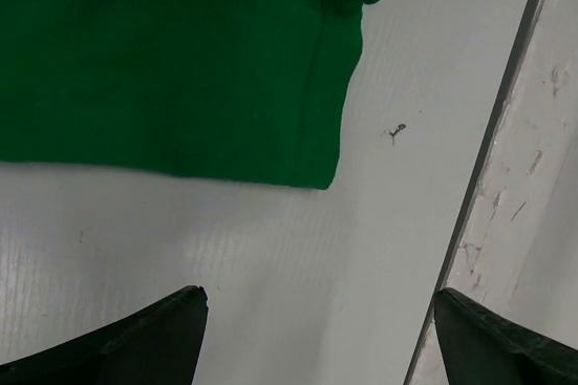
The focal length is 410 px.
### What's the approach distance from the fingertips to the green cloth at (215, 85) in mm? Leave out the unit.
75

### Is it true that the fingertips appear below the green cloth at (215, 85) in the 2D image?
yes

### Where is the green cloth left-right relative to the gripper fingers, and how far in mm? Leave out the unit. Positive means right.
-43

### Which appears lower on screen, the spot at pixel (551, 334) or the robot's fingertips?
the spot at pixel (551, 334)

